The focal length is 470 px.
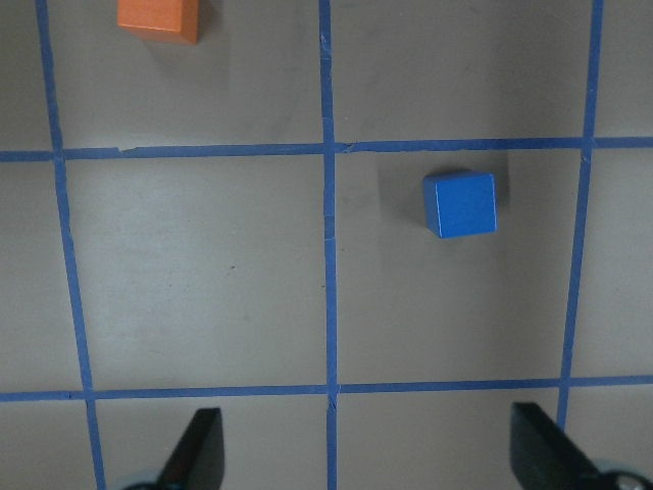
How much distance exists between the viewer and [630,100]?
0.428 meters

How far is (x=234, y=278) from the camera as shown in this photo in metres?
0.456

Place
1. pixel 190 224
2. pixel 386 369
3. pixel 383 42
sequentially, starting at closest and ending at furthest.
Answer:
pixel 383 42, pixel 190 224, pixel 386 369

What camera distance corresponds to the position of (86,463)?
495 millimetres

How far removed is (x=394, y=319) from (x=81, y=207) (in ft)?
1.031

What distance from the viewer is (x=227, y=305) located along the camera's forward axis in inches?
18.18

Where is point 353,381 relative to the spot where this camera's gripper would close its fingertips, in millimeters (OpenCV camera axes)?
(13, 80, 320)

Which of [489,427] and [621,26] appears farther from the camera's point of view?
[489,427]

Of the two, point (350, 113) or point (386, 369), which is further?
point (386, 369)

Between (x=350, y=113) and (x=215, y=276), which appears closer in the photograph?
(x=350, y=113)

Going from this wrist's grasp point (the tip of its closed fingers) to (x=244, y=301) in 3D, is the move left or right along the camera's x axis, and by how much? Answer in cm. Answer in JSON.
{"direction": "left", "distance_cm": 9.4}

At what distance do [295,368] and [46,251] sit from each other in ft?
0.861

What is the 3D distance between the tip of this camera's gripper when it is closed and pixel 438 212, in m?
0.264

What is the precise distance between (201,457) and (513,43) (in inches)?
16.65

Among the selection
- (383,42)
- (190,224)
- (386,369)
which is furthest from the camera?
(386,369)

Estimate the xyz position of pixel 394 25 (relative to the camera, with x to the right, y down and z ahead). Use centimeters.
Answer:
(5.7, -19.1, 41.2)

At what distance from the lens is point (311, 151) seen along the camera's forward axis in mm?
433

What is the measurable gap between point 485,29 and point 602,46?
10.7 centimetres

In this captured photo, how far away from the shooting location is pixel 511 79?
42.2cm

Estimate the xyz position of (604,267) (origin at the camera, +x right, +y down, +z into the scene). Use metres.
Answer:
(0.268, 0.022, 0.460)

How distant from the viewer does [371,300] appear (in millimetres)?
463

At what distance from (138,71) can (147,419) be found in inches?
13.29

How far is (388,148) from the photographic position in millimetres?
433

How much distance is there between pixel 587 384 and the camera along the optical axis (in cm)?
48.5

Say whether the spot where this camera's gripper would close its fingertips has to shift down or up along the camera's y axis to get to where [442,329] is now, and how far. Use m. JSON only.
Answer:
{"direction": "down", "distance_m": 0.026}

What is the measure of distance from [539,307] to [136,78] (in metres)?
0.433

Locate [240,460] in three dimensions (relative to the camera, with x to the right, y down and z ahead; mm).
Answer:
(-93, 226, 497)
